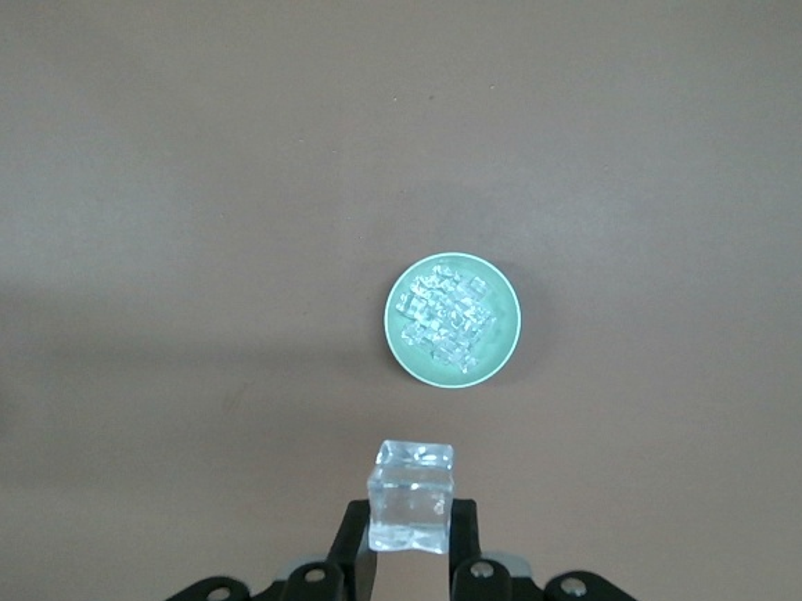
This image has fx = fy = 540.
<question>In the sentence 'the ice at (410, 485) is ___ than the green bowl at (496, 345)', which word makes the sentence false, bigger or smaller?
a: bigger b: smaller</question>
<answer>a</answer>
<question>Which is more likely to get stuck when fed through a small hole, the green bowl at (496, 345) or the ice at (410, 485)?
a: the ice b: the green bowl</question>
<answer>b</answer>
